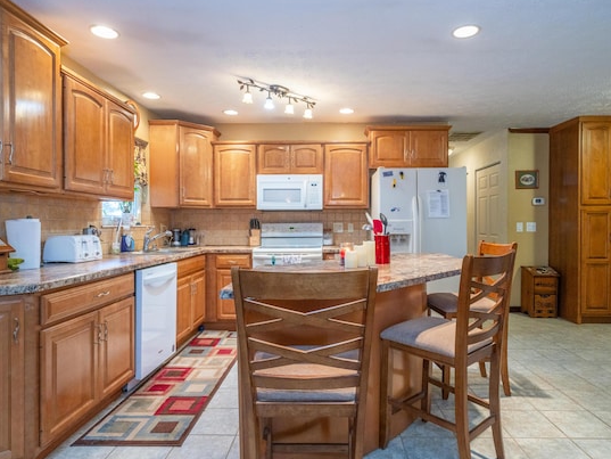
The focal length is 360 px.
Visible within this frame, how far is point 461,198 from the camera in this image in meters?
3.82

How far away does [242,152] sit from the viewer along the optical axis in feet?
13.9

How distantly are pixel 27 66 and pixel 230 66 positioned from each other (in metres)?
1.32

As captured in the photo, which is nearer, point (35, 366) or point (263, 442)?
point (263, 442)

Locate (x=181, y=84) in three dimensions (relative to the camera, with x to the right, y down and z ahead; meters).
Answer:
(-1.11, -1.30, 3.29)

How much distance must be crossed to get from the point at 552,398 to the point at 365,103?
293cm

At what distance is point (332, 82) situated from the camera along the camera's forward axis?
3.15 meters

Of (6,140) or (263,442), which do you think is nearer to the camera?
(263,442)

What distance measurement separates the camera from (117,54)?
2.71 meters

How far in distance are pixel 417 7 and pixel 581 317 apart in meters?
3.91

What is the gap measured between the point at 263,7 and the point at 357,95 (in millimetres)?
1558

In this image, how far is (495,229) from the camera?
15.8 ft

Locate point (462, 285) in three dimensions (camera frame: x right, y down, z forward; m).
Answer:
(0.64, 0.23, 1.44)

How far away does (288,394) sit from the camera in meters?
1.19

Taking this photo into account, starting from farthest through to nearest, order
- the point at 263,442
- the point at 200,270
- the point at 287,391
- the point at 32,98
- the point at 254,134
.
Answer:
the point at 254,134, the point at 200,270, the point at 32,98, the point at 263,442, the point at 287,391

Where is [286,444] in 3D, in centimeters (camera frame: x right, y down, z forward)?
(-7, 82, 138)

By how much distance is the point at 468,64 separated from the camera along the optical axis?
108 inches

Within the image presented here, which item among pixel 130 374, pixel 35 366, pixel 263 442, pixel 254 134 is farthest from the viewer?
pixel 254 134

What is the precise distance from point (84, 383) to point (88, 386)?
0.04 m

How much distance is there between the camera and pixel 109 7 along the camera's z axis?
211 centimetres

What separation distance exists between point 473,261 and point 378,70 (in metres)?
2.03

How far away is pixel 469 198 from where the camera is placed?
5714 millimetres

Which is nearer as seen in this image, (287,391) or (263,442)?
(287,391)
